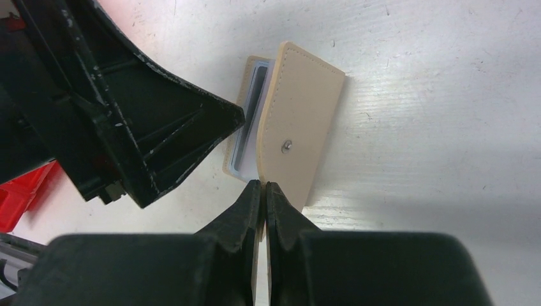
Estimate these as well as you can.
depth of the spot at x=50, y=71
10.9 cm.
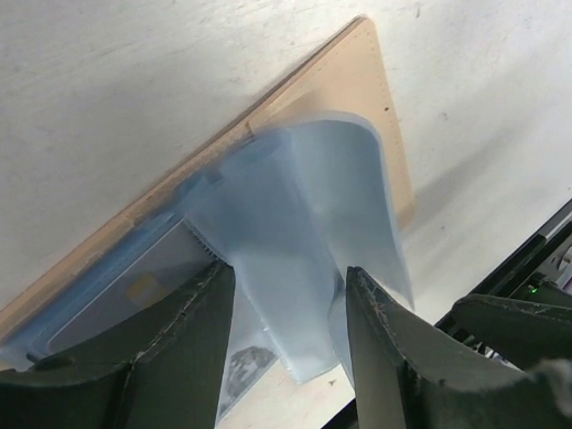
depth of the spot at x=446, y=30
19.0 cm.
